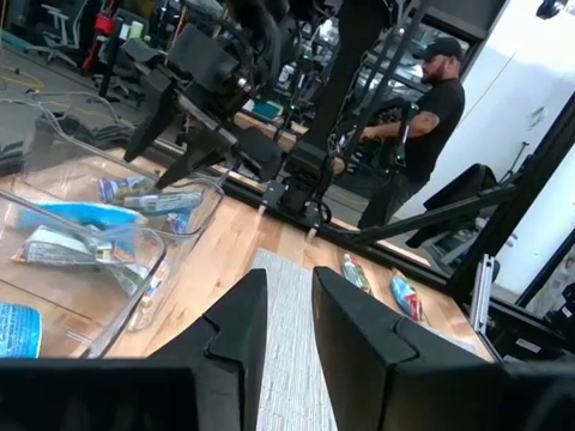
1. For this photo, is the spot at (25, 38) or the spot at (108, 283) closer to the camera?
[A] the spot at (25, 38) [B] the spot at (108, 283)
B
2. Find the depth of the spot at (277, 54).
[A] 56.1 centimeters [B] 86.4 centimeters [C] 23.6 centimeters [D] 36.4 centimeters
D
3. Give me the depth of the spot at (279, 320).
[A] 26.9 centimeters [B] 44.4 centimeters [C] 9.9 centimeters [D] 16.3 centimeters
B
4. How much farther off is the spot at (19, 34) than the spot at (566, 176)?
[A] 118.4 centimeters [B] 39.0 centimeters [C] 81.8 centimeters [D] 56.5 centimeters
A
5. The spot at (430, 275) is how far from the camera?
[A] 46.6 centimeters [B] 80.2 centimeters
B
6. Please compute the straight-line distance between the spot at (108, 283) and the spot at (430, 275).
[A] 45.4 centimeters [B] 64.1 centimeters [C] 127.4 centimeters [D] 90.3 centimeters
B
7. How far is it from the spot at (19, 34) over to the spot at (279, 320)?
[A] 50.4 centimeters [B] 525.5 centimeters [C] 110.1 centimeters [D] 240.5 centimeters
B
